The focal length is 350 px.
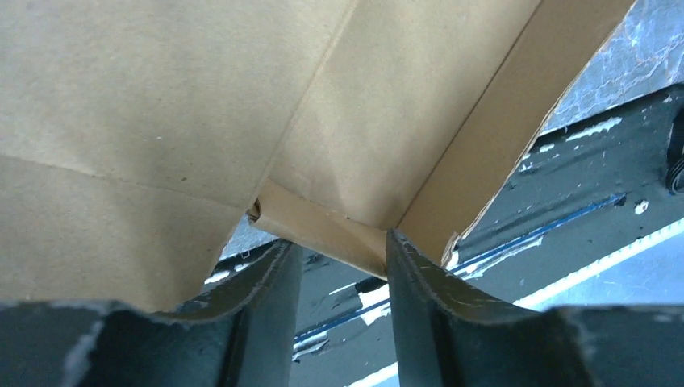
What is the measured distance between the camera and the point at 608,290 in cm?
29.6

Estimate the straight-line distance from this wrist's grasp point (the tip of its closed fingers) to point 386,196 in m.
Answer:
0.050

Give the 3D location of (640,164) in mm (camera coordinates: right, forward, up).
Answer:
(212, 251, 22)

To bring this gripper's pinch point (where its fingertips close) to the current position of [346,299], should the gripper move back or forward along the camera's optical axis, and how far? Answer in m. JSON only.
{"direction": "forward", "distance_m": 0.058}

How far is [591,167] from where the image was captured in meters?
0.236

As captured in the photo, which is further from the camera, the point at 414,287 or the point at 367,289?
the point at 367,289

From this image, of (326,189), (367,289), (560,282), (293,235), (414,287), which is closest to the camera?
(414,287)

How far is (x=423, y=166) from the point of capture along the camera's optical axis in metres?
0.191

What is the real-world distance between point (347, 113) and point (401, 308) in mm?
103

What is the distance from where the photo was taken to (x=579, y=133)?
222mm

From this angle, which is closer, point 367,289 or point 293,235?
point 293,235

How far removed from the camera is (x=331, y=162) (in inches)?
6.84

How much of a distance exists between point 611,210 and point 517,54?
158mm

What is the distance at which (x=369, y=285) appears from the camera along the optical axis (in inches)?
8.25

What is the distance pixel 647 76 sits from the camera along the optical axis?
0.731ft

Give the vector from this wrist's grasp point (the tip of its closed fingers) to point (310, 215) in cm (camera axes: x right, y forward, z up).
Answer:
(-1.5, 0.8, 0.9)

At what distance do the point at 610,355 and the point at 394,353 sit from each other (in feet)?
0.726

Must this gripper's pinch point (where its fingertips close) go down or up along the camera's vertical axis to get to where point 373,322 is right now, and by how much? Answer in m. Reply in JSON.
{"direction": "down", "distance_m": 0.062}

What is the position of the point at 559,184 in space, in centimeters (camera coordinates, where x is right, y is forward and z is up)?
(14.1, 23.1, 0.7)

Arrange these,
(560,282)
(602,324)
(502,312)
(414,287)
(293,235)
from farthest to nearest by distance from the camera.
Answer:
(560,282)
(293,235)
(414,287)
(502,312)
(602,324)

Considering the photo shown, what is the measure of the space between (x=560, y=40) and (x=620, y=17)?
0.024 metres

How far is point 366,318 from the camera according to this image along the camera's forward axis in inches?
8.46

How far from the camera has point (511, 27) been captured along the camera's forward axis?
0.584ft

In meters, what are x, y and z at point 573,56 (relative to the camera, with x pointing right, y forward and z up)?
(0.095, 0.146, 0.059)

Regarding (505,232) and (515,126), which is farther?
(505,232)

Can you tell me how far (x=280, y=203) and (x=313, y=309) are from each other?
0.083 meters

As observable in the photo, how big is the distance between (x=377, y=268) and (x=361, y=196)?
0.046 m
